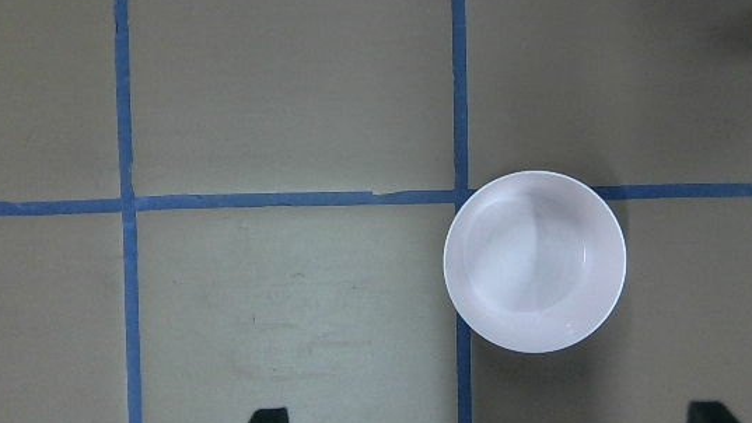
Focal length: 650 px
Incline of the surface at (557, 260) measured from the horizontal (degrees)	3
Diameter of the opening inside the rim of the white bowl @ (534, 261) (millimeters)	106
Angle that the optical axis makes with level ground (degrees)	83
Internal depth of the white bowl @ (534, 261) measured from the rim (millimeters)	41
